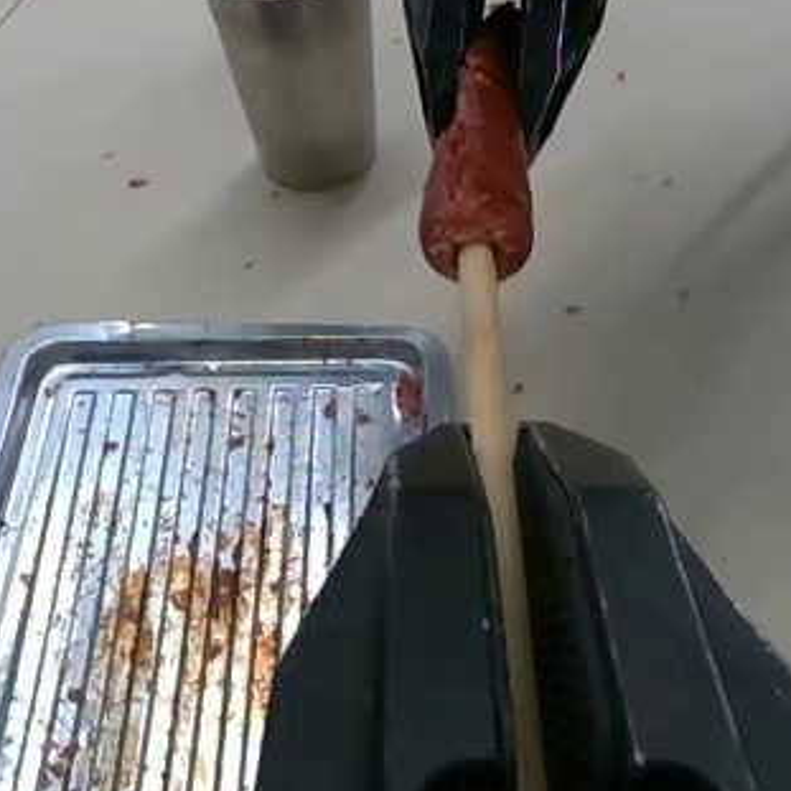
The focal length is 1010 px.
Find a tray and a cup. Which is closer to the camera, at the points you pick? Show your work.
Tray: pixel (166, 489), depth: about 29.4 cm
Cup: pixel (298, 49), depth: about 33.2 cm
Comparison: 29.4 < 33.2
Answer: tray
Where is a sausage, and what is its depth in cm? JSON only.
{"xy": [479, 189], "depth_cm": 14.4}
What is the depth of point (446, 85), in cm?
17.3
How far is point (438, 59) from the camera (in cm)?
17.4
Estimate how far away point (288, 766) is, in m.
0.060
